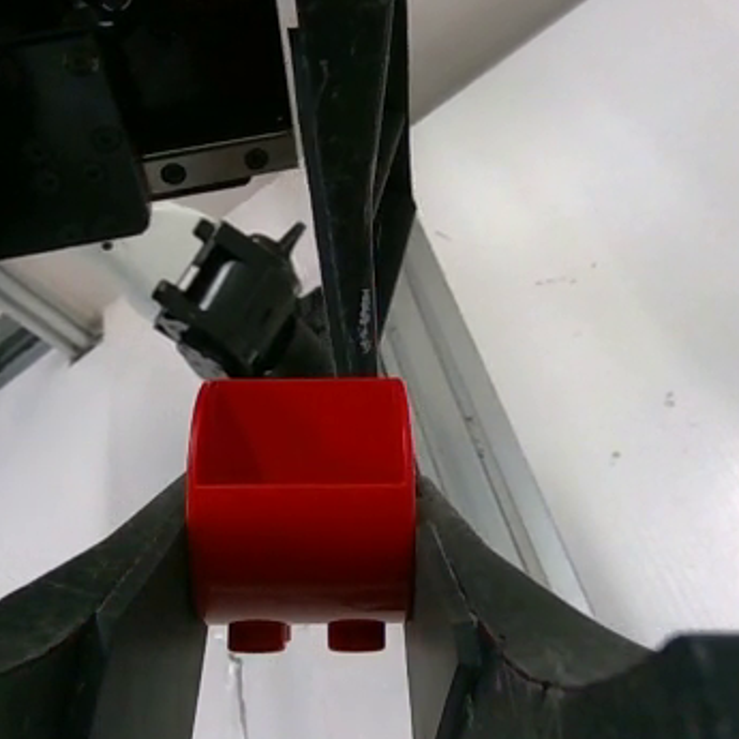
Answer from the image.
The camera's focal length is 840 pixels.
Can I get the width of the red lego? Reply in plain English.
Roughly 0.032 metres.

